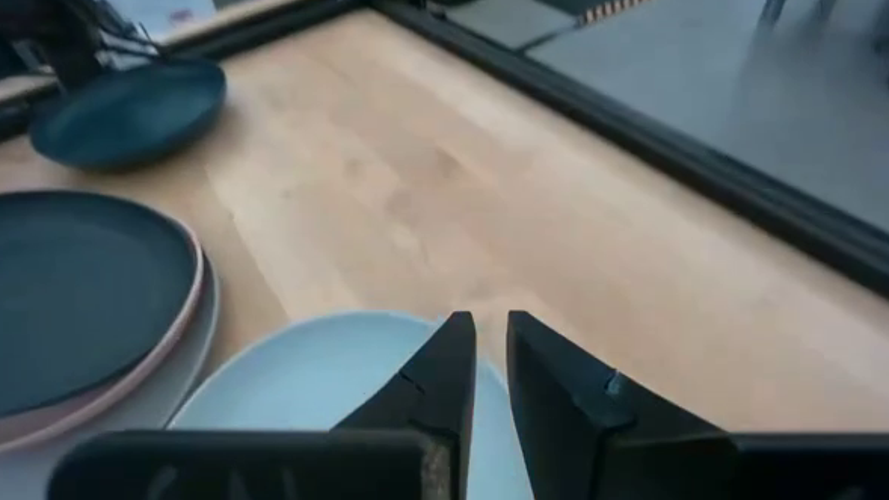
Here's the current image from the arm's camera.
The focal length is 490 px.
### How much up-down offset separates the grey plate at pixel (0, 482) from the TCP's approach line in the tool frame, in centimetres? Number only. Count down as positive.
15.3

### 16 centimetres forward along the gripper axis — would that still leave it short of the grey plate at pixel (0, 482)?
nope

### Left or right: which way must the jaws travel to line up with the grey plate at pixel (0, 482)?
left

